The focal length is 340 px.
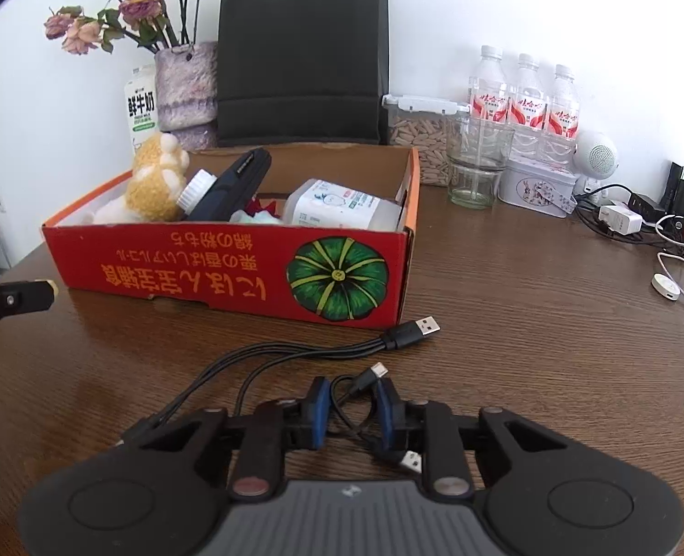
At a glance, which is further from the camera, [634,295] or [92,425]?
[634,295]

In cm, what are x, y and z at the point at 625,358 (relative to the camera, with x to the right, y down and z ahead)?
(21.0, 5.5, 18.2)

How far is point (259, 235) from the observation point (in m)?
0.187

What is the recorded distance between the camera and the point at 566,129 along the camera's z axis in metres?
0.408

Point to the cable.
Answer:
(305,349)

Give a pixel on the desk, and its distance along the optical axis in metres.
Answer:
(536,340), 0.203 metres

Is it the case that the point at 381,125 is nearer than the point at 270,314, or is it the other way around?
the point at 270,314

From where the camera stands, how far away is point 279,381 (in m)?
0.182

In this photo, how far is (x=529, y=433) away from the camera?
0.071m

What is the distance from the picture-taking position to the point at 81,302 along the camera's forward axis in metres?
0.246

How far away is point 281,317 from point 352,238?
7.9 cm

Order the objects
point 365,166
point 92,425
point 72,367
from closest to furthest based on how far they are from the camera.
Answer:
point 92,425, point 72,367, point 365,166

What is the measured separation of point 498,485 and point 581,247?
383mm

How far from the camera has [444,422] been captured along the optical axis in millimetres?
80

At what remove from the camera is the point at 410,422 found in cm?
9.1

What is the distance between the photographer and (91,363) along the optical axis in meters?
0.186

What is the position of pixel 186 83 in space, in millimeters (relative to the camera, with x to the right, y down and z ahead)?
(-250, -318, 444)

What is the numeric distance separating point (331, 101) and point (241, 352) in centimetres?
38.0

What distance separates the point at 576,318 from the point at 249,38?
536 mm
